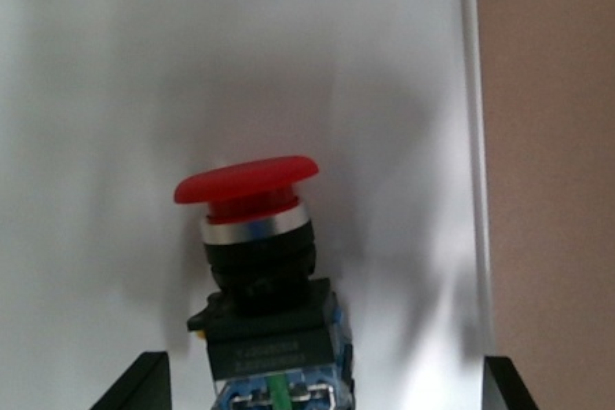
### Is the gap between the fingertips and the small red-capped push button at column 245, row 193 smaller than 5 inches? (Y/N)
Y

### What move do the gripper fingers need, in their own frame, to reach the blue terminal block at column 273, row 328 (inches)?
left: 0.6 inches; up: 0.8 inches; back: 0.6 inches

